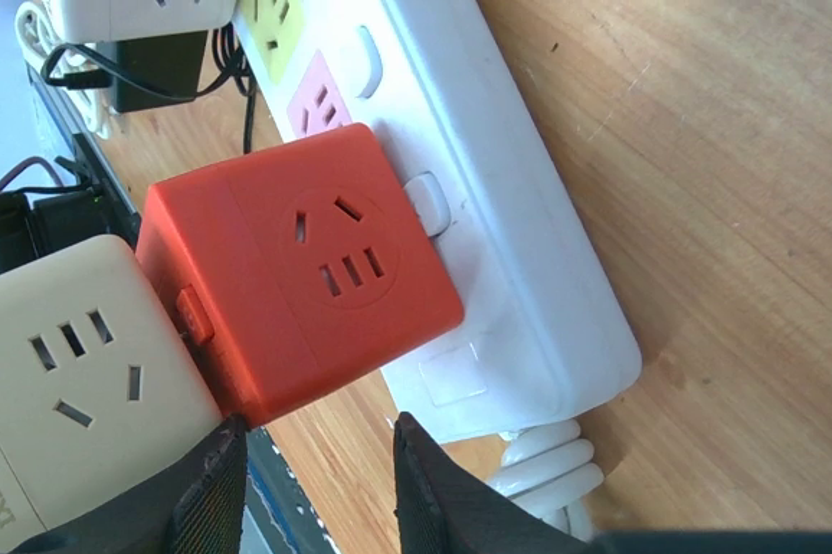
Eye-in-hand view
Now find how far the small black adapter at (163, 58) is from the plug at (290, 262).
They're about 12.4 centimetres apart.
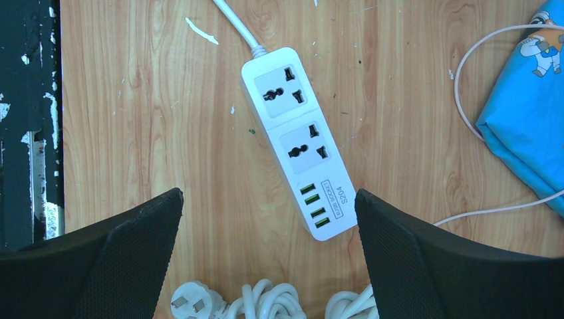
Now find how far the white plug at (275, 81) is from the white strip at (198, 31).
They're about 8.4 centimetres apart.
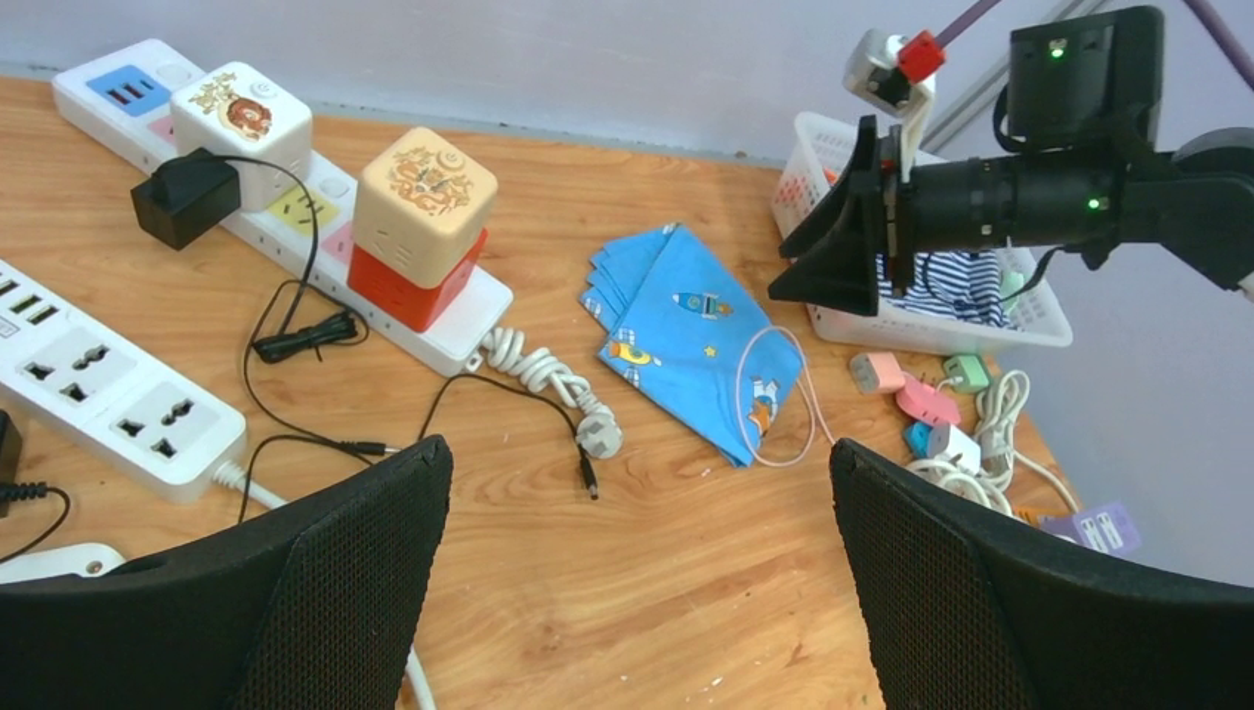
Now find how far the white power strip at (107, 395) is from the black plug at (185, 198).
They're about 11.3 centimetres apart.
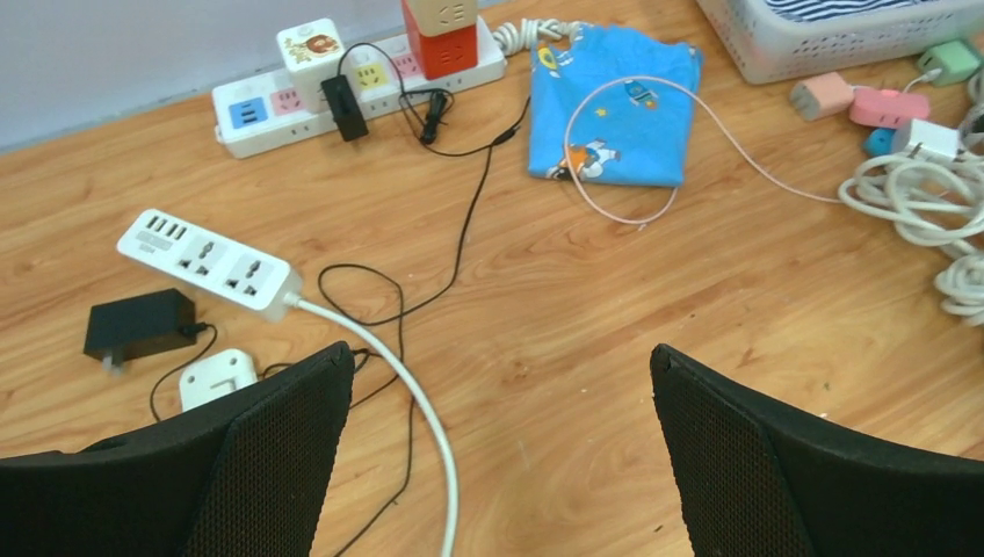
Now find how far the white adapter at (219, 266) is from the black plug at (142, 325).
They're about 7.5 centimetres apart.
